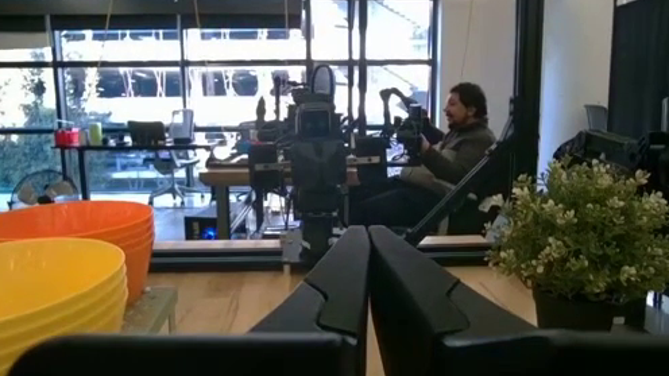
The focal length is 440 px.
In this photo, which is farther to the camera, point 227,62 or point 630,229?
point 227,62

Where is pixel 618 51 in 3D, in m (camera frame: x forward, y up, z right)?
(2.114, 0.668, 1.390)

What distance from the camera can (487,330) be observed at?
0.06 metres

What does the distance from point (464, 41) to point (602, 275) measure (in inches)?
155.50

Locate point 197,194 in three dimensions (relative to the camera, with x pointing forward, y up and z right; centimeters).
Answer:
(388.2, -5.8, -122.2)

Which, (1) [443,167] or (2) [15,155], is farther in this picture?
(2) [15,155]

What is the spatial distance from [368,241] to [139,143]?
3980 millimetres

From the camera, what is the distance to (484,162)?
75.7 cm

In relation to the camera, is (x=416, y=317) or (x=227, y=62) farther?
(x=227, y=62)

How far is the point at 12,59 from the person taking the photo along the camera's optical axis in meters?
3.99

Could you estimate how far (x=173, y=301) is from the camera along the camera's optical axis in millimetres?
348

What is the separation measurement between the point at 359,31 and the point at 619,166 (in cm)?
372.5

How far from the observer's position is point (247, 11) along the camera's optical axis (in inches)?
159.39

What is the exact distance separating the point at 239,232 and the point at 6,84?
3155 millimetres

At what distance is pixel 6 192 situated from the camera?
13.261 feet

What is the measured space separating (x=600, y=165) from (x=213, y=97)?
4.03 meters

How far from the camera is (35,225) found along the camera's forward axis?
0.33 meters

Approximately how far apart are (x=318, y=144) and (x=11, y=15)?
4.77m

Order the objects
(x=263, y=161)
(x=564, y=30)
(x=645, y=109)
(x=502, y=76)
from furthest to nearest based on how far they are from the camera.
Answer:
(x=502, y=76), (x=564, y=30), (x=645, y=109), (x=263, y=161)

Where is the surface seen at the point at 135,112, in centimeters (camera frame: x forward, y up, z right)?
(411.3, 72.2, -190.3)

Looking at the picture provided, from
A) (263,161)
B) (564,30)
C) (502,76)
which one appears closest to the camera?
(263,161)

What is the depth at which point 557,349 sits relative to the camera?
3.6 cm

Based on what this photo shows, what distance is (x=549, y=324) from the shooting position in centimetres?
48.4
